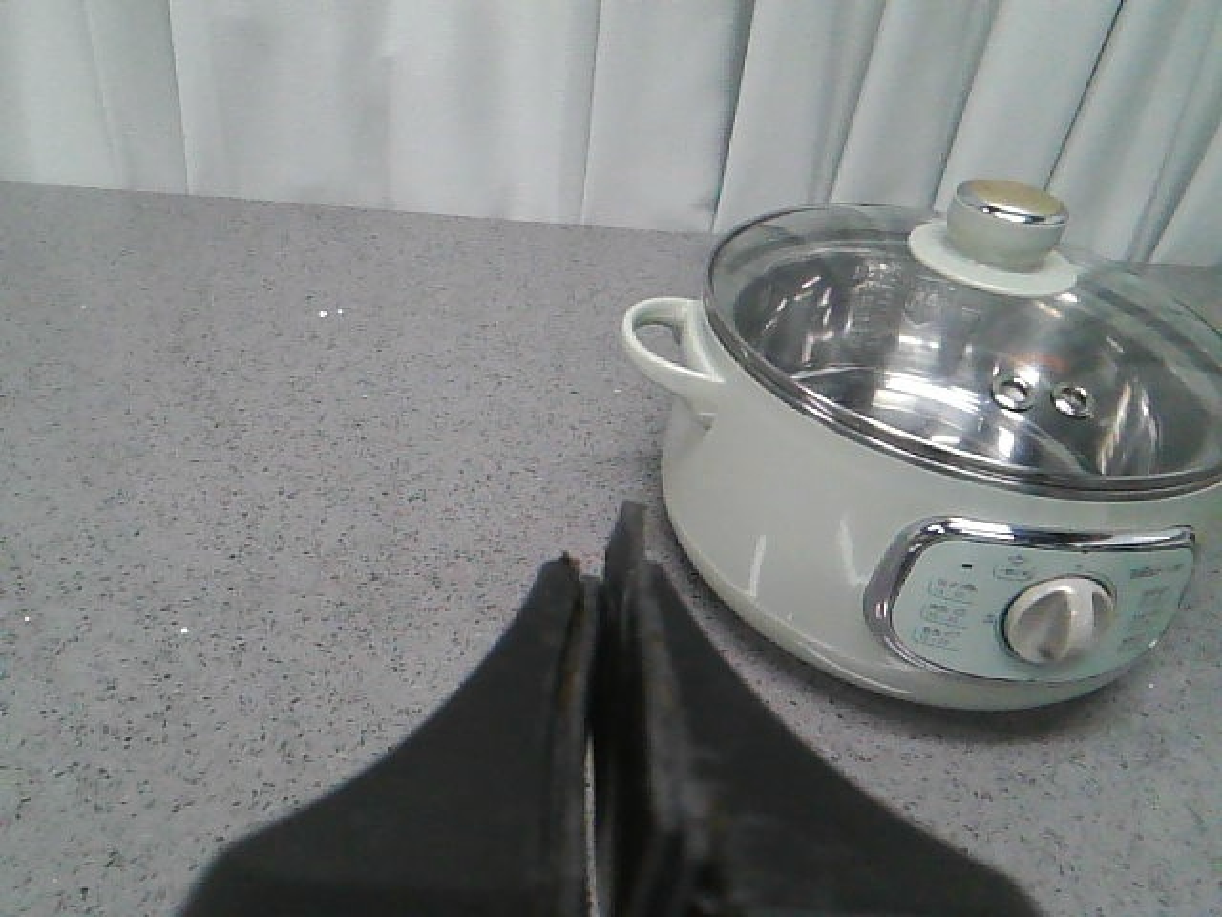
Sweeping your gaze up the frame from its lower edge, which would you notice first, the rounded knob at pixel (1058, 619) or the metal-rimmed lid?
the rounded knob

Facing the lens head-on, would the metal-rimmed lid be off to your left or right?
left

